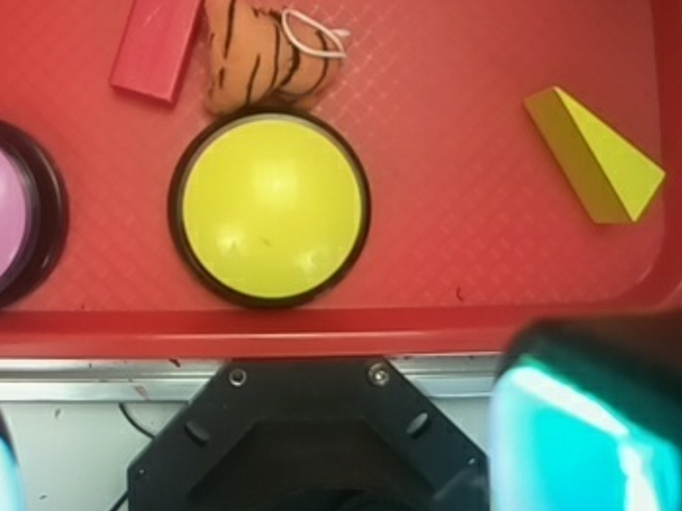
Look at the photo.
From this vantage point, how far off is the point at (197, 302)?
30.0 cm
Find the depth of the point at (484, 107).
31.4 cm
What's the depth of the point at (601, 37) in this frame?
32.2 cm
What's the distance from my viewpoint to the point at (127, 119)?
29.2 cm
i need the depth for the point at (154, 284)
29.7 cm
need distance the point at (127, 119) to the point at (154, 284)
8.0 cm
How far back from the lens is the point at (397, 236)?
31.0 cm
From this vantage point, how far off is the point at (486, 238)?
31.6 cm
